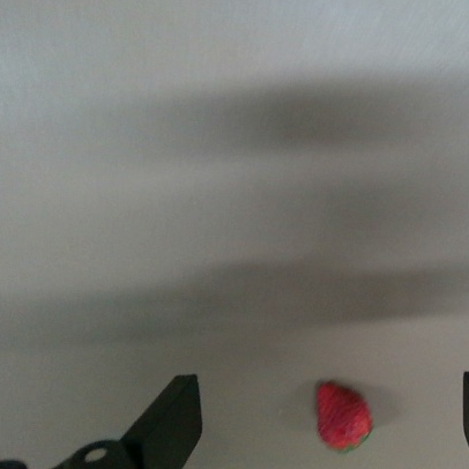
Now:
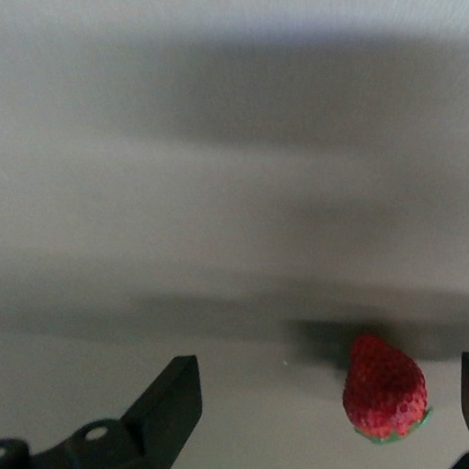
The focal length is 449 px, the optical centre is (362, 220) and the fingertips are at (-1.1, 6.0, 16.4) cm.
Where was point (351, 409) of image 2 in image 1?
[320, 431]
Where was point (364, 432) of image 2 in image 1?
[330, 446]
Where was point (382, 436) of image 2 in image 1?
[342, 447]
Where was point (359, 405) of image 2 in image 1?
[325, 428]
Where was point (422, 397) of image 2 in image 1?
[367, 419]
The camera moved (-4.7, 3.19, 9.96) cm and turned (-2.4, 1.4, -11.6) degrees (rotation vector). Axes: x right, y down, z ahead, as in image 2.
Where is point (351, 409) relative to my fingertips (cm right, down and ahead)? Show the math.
Match in image 1: (320, 431)
Lens distortion: small
With the camera's turn undone = (320, 431) rotated by (2.4, -1.4, 11.6) degrees = (271, 396)
Disparity in x = 271 − 351 = -80 px
Pixels from centre = 271 − 362 = -91 px
Depth = (focal length × move right − pixels from centre × move ahead) ÷ disparity = (449 × (-4.7) − (-91) × 9.96) ÷ (-80) = (-2110.3 − (-906.36)) ÷ (-80) = -1203.94 ÷ (-80) = 15.0 cm
Right of the camera = (x − centre x) × depth ÷ focal length = (351 − 362) × 15.0 ÷ 449 = -0.4 cm
Down from the camera = (y − centre y) × depth ÷ focal length = (409 − 220) × 15.0 ÷ 449 = 6.3 cm
From the fingertips = (right, down, depth) − fingertips = (-0.4, 6.3, 15.0) − (-1.1, 6.0, 16.4) = (0.7, 0.3, -1.4) cm
Between the fingers? yes
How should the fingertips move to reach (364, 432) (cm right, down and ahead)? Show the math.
Match in image 1: (330, 446)
Lens distortion: small
With the camera's turn undone = (330, 446) rotated by (2.4, -1.4, 11.6) degrees = (278, 412)
Disparity in x = 278 − 364 = -86 px
Pixels from centre = 278 − 362 = -84 px
Depth = (focal length × move right − pixels from centre × move ahead) ÷ disparity = (449 × (-4.7) − (-84) × 9.96) ÷ (-86) = (-2110.3 − (-836.64)) ÷ (-86) = -1273.66 ÷ (-86) = 14.8 cm
Right of the camera = (x − centre x) × depth ÷ focal length = (364 − 362) × 14.8 ÷ 449 = 0.1 cm
Down from the camera = (y − centre y) × depth ÷ focal length = (432 − 220) × 14.8 ÷ 449 = 7.0 cm
From the fingertips = (right, down, depth) − fingertips = (0.1, 7.0, 14.8) − (-1.1, 6.0, 16.4) = (1.2, 1.0, -1.6) cm
Between the fingers? yes
